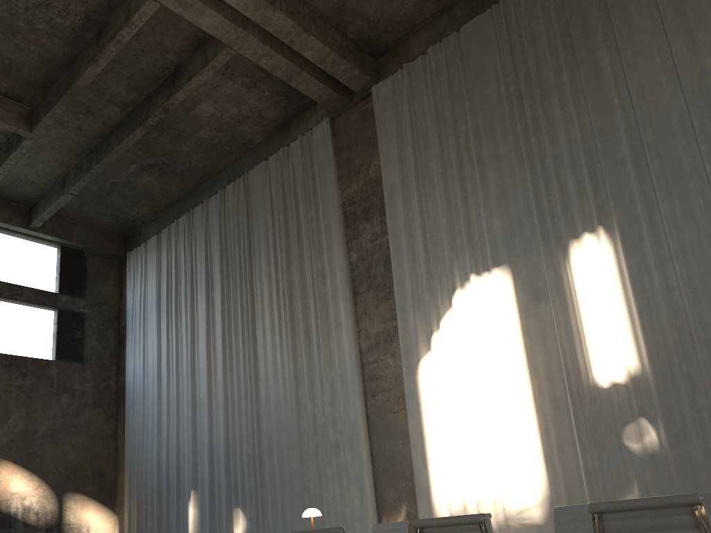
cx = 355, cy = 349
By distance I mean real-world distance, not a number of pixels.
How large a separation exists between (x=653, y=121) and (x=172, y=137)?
31.3ft

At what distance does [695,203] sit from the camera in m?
7.21

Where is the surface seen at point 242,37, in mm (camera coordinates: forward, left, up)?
(9964, 1842, 5083)

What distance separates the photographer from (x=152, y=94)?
11.7 metres

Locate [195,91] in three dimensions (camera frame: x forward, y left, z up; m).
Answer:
(11.83, 3.10, 4.99)

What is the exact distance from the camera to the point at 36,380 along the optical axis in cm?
1463

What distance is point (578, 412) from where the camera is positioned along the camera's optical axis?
7.75m

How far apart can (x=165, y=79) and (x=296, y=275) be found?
438 centimetres

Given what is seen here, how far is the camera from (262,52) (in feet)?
33.8

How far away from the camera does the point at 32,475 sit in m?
14.0

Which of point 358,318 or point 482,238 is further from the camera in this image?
point 358,318

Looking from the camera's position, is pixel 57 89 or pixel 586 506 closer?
pixel 586 506

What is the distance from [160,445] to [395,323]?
22.9 feet

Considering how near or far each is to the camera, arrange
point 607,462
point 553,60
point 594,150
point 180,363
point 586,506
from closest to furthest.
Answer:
point 586,506
point 607,462
point 594,150
point 553,60
point 180,363

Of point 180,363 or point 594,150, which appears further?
point 180,363

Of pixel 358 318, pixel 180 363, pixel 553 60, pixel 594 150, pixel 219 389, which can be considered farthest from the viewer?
pixel 180 363

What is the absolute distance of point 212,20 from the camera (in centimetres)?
957

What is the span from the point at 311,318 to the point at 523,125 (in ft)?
16.1

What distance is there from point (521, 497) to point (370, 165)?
6.42m

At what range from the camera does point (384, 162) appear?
35.1 ft

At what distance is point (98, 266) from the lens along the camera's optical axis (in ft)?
54.6

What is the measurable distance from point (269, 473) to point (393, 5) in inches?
335

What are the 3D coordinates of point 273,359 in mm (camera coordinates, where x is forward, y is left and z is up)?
(11852, 1598, -198)
